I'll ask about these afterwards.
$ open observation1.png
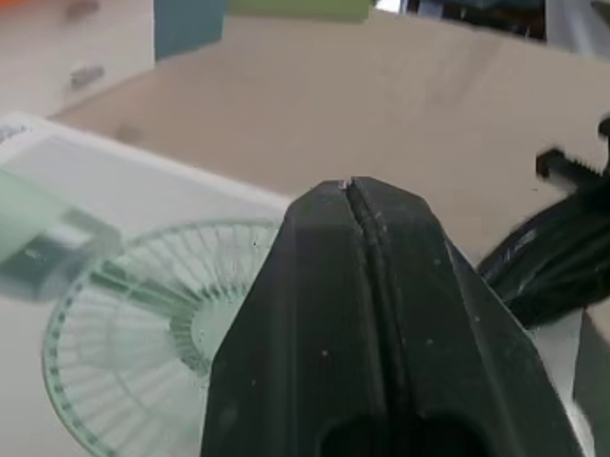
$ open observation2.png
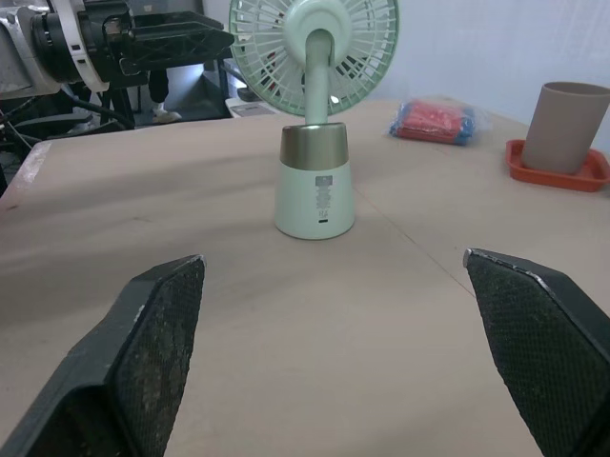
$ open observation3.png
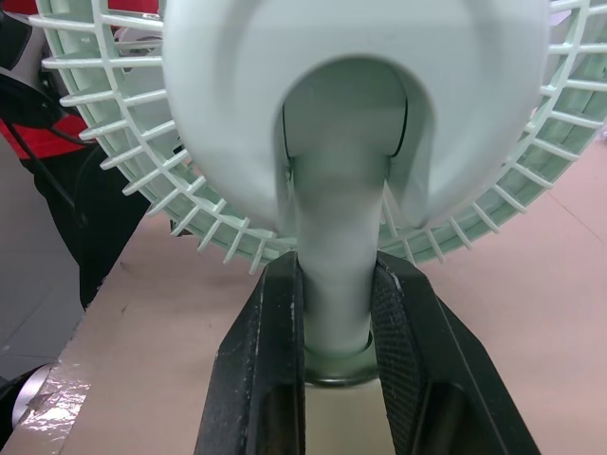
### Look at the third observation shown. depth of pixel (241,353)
2.4 in

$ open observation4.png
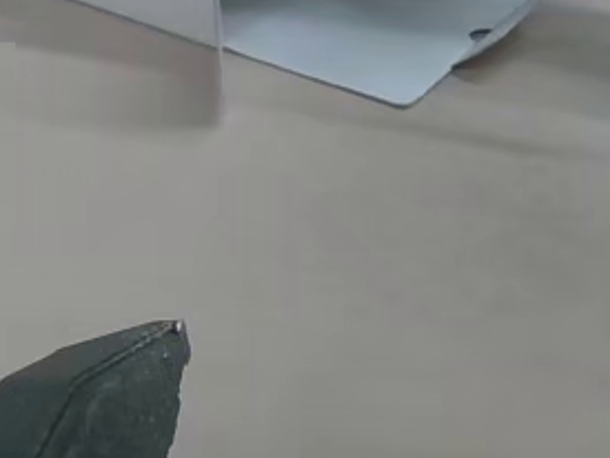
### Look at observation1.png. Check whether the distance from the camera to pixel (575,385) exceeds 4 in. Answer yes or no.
Yes

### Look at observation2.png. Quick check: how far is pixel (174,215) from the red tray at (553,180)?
16.8 in

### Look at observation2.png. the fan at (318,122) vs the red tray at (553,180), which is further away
The red tray

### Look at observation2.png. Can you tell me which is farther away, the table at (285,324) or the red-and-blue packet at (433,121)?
The red-and-blue packet

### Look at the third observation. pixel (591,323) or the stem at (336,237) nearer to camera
The stem at (336,237)

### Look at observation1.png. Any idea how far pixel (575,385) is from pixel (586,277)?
1.2 in

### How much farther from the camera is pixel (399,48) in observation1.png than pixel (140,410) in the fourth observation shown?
22.2 in

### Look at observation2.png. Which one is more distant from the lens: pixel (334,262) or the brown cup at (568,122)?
The brown cup at (568,122)

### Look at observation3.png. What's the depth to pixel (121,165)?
3.6 in

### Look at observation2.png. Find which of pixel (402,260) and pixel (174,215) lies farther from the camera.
Pixel (174,215)

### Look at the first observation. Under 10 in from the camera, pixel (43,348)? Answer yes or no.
Yes

